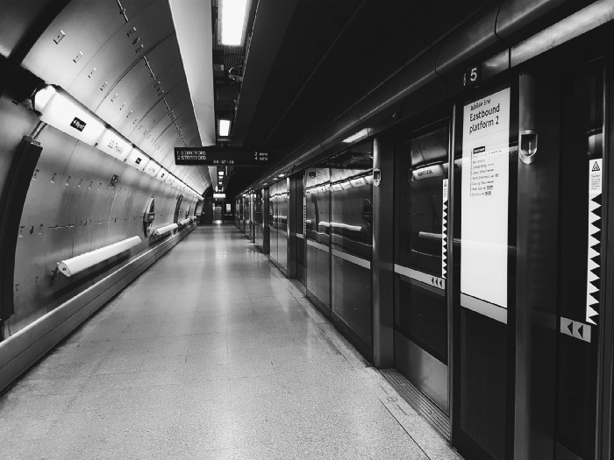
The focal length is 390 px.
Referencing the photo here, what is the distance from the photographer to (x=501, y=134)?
1.80 metres

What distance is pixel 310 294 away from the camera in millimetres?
5898

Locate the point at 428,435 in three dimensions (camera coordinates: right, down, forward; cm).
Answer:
(72, 122, 230)

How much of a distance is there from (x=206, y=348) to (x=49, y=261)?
194 cm

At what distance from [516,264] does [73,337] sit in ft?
14.4

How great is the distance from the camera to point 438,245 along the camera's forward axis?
127 inches

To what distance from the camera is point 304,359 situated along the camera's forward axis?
11.4 ft

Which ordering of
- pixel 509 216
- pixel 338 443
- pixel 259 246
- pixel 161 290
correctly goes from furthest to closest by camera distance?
pixel 259 246 → pixel 161 290 → pixel 338 443 → pixel 509 216

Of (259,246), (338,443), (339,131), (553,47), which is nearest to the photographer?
(553,47)

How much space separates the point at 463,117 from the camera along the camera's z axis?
2.08 meters

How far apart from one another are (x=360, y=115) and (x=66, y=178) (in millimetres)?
3215

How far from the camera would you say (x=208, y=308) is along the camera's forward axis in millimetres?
5320

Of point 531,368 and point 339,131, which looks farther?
point 339,131

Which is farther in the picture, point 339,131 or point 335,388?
point 339,131

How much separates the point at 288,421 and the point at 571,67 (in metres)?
2.38

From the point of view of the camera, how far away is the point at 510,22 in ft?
5.34

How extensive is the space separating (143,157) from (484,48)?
6282 millimetres

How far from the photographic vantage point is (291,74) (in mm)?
4285

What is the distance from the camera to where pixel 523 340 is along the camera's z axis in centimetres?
164

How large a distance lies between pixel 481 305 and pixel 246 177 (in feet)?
64.2

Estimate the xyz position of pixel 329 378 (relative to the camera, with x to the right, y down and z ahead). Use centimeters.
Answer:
(18, 118, 310)

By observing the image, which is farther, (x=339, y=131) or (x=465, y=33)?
(x=339, y=131)

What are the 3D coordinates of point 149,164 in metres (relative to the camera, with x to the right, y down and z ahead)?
(-3.05, -1.27, 7.55)
